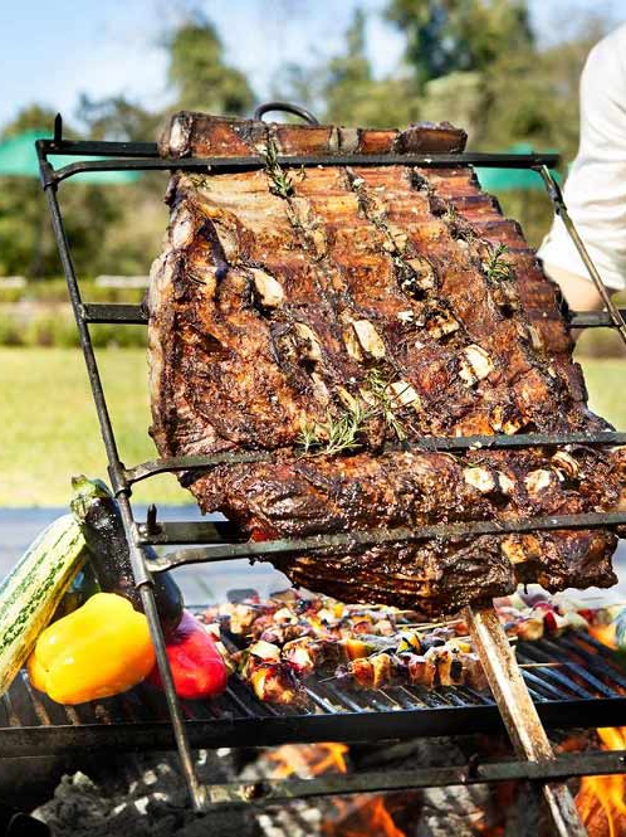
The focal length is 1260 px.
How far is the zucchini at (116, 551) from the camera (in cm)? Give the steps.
Edges: (71, 482), (176, 629)
Physical size ≈ 40.7 cm
Size in pixels = √((176 − 71)² + (629 − 482)²) = 181 px
Depth = focal length × physical size ÷ size in pixels = 1260 × 40.7 ÷ 181 = 283.3 cm
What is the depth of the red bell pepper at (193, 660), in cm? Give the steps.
Edges: (184, 610), (206, 698)
Physical size ≈ 20.0 cm
Size in pixels = √((206 − 184)² + (698 − 610)²) = 91 px
Depth = focal length × physical size ÷ size in pixels = 1260 × 20.0 ÷ 91 = 276.9 cm
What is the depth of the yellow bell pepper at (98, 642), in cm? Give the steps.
Edges: (36, 690), (145, 616)
Physical size ≈ 28.3 cm
Size in pixels = √((145 − 36)² + (690 − 616)²) = 132 px
Depth = focal length × physical size ÷ size in pixels = 1260 × 28.3 ÷ 132 = 270.1 cm
